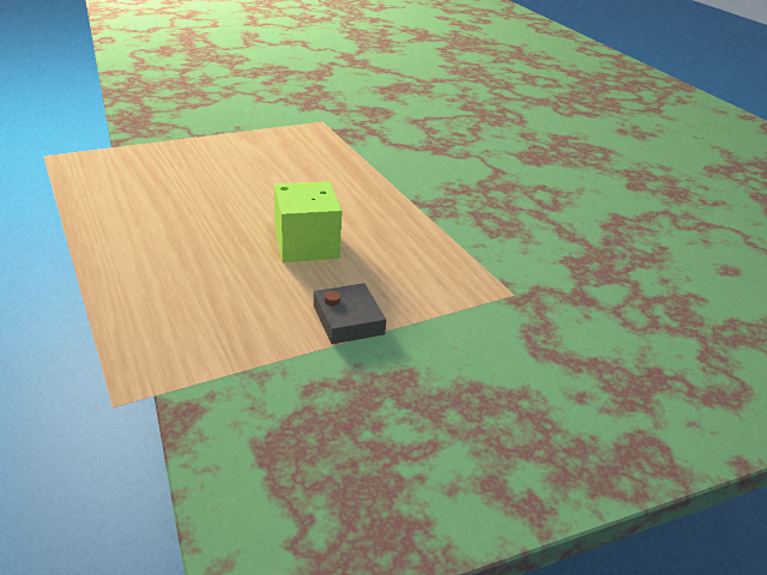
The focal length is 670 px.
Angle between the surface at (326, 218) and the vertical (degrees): 0
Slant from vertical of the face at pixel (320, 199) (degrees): 89
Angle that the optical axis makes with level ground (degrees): 35
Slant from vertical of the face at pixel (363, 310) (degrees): 90
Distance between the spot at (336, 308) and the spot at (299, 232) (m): 0.12
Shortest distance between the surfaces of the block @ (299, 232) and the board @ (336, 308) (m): 0.08
